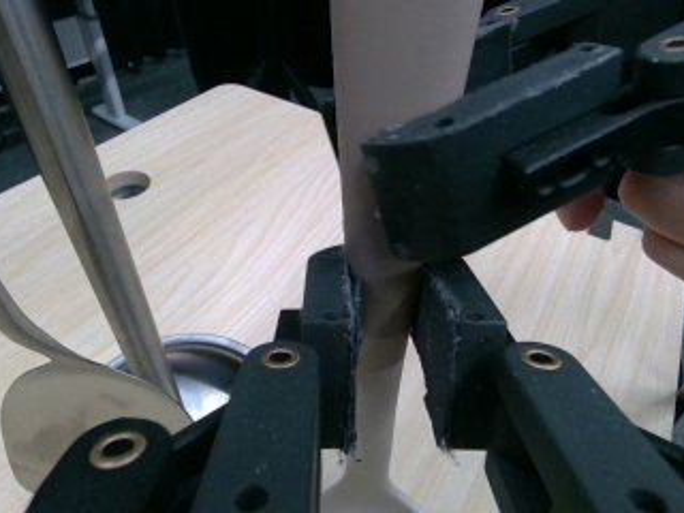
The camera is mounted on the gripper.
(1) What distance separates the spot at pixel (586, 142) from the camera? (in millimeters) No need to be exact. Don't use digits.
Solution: seventy-two millimetres
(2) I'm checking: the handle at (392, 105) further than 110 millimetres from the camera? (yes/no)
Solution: no
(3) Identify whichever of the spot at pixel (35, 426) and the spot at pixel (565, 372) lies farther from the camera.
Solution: the spot at pixel (35, 426)
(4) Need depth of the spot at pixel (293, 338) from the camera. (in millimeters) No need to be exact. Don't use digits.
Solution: eighty-five millimetres
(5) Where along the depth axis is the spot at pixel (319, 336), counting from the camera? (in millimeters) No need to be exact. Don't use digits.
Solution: seventy-six millimetres
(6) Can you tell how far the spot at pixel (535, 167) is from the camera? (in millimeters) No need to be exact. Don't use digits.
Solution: seventy millimetres
